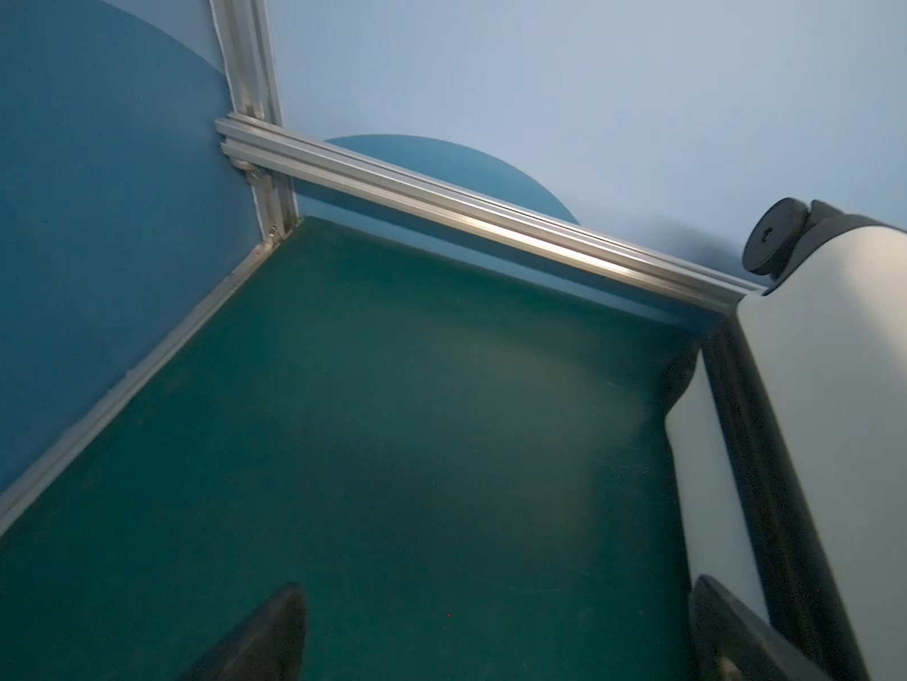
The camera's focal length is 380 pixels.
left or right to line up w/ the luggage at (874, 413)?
right

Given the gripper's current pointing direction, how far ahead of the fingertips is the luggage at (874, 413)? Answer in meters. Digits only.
0.085

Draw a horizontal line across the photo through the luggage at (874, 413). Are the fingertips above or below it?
below

